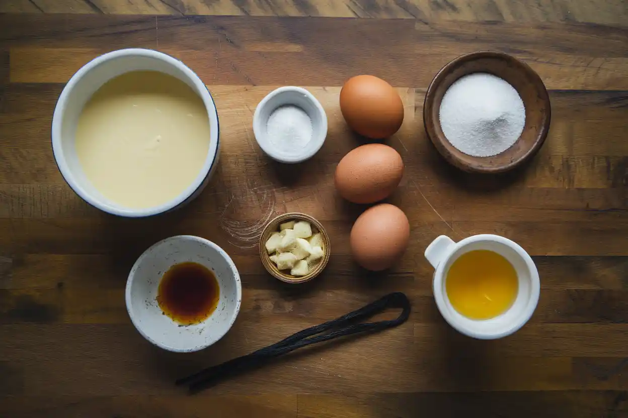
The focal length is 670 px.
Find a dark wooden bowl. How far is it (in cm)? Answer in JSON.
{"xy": [522, 87], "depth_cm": 56.6}
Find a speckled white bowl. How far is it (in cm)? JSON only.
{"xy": [149, 288], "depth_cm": 56.4}
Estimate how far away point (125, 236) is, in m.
0.573
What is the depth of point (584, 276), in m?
0.584
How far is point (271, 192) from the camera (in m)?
0.574
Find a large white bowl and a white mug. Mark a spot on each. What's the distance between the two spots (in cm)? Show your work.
Large white bowl: pixel (83, 94), depth ≈ 51.5 cm
White mug: pixel (524, 278), depth ≈ 53.8 cm
Offset in the image plane ≈ 37.3 cm
Depth offset = 53.8 - 51.5 = 2.3 cm
Straight-line distance = sqrt(offset in the image plane^2 + depth offset^2) = sqrt(37.3^2 + 2.3^2) = 37.4 cm
